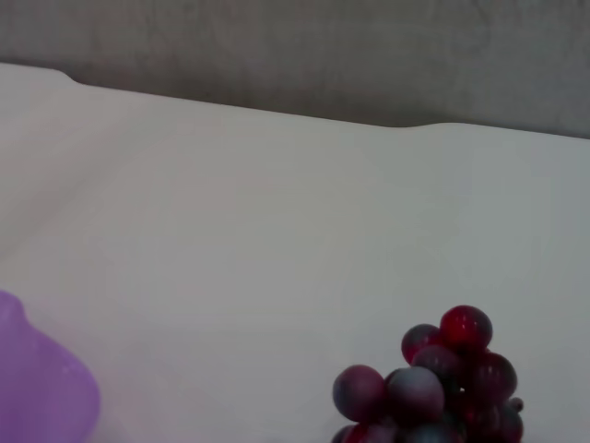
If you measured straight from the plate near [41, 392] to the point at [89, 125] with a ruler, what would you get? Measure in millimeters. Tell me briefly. Estimated: 315 mm.
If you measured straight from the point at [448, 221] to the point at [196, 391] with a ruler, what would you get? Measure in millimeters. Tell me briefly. Estimated: 196 mm.
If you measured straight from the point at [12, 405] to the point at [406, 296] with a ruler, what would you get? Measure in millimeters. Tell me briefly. Estimated: 198 mm.
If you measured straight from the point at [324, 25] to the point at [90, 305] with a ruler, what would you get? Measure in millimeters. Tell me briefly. Estimated: 296 mm.
